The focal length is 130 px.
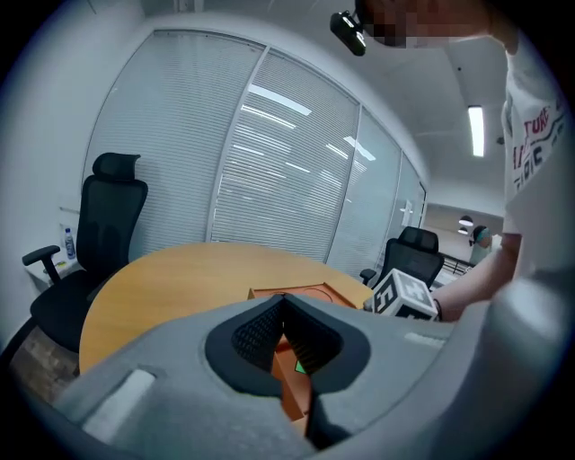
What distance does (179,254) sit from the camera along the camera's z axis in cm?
48.5

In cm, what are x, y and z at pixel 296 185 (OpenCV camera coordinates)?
(7.2, -34.0, 104.4)

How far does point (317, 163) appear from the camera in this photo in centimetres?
107.6

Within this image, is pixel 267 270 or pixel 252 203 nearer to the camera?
pixel 267 270

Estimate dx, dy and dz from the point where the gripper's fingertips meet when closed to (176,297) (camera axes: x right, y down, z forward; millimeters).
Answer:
(-294, 127, 161)

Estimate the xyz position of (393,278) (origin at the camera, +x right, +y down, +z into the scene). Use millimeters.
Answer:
(153, 71, 158)

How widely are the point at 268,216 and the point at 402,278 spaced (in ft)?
3.017

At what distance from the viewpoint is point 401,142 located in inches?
62.01

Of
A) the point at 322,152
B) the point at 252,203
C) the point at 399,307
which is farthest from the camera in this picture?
the point at 322,152

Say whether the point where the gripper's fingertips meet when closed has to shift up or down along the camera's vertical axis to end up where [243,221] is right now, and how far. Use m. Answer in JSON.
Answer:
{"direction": "up", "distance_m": 0.103}

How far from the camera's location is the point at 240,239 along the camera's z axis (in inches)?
37.71

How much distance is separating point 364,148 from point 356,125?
0.890ft

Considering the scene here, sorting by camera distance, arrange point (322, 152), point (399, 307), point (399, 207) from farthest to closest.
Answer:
point (399, 207)
point (322, 152)
point (399, 307)

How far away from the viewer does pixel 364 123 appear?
1198 millimetres

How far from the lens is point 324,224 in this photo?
1.250 metres

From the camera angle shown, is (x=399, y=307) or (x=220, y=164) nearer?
(x=399, y=307)

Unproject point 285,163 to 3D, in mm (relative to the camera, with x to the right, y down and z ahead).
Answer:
(-12, -494, 966)

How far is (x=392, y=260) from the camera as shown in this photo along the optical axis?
104.8 centimetres

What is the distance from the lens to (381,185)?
4.959ft

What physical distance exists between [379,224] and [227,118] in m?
2.040

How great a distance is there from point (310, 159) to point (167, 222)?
1166 millimetres

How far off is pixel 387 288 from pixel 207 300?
1.320ft

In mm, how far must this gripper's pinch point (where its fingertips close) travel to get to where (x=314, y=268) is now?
678

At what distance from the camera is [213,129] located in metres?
0.719

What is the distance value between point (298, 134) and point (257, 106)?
1.245ft

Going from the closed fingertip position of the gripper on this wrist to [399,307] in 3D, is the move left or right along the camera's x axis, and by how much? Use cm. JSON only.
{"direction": "right", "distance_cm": 12.4}
